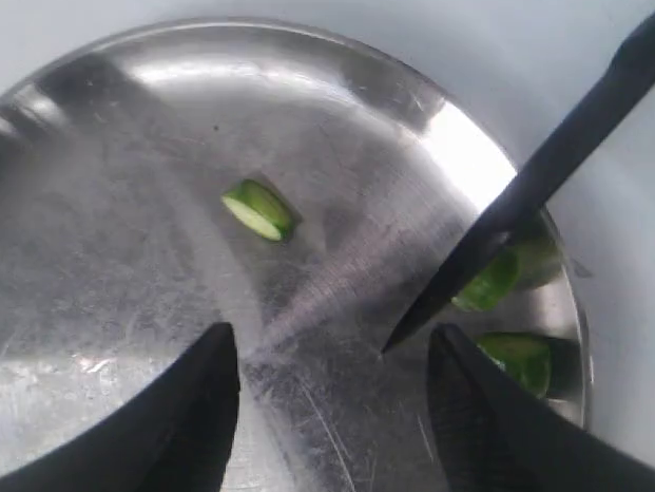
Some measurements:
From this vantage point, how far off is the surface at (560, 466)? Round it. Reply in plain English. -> Roughly 7 centimeters from the viewpoint.
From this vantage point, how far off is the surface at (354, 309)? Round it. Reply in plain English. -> Roughly 20 centimeters from the viewpoint.
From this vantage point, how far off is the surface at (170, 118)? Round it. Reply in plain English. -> Roughly 20 centimeters from the viewpoint.
